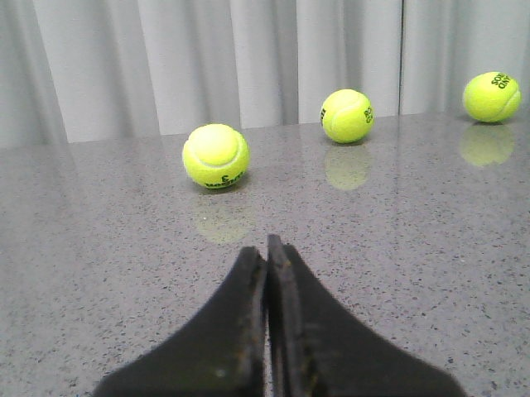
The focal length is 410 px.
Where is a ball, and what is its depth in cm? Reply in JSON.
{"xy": [492, 95], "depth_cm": 52.0}
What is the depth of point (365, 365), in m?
0.06
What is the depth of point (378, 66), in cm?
62.2
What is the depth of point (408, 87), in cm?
63.2
